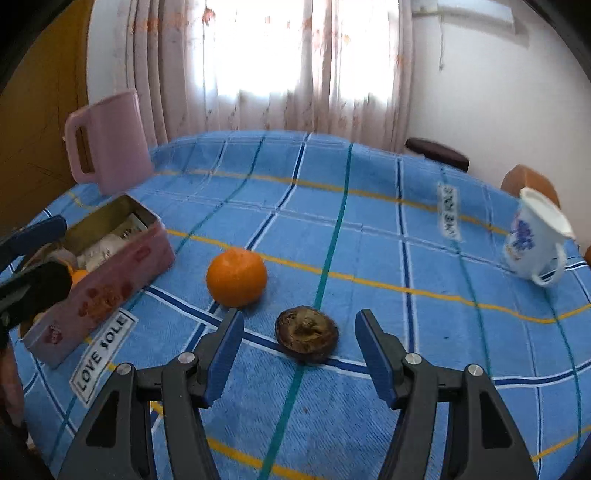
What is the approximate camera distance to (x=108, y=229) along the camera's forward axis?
0.24 m

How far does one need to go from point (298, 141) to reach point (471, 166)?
220.5 cm

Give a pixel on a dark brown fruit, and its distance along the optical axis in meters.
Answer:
(307, 334), 0.131 meters

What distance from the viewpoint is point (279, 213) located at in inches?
10.50

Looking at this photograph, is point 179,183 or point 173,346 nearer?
point 173,346

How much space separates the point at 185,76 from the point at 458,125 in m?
2.26

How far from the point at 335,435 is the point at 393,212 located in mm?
257

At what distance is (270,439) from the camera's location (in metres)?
0.10

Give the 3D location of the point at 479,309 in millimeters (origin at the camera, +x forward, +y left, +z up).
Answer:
(157, -169, -52)

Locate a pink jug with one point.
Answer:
(110, 142)

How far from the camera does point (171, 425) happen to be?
4.1cm

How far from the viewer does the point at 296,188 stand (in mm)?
316

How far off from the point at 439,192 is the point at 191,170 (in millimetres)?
424

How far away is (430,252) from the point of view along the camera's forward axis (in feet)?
0.72

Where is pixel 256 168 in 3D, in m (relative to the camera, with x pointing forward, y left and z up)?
(0.347, 0.068, 0.139)

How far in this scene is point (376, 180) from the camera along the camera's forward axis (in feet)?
0.97

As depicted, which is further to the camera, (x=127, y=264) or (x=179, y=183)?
(x=179, y=183)

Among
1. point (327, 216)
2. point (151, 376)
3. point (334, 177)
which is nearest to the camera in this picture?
point (151, 376)

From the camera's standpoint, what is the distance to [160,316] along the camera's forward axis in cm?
15.5

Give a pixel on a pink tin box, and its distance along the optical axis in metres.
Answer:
(110, 284), 0.146 metres
